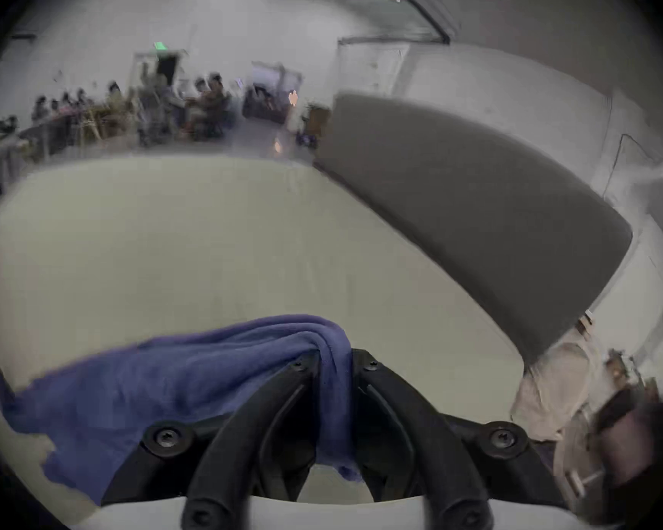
How much distance separates the camera from point (359,180) in inches? Leave out the unit.
35.2

From where this photo was taken, how far away is point (163,124) in inches? Leave out the unit.
93.5

I'm trying to tell which is farther from the camera, point (252,256) or point (337,200).
point (337,200)

Which is at a greater distance from the camera, point (278,201) or point (424,287)?
point (278,201)

Is the gap between the camera and point (183,325) smaller than 20 inches? Write 1 for yes and 0 for no.
1

how far away is point (163,124) from point (359,180)
Answer in inches. Leave out the unit.
149.7

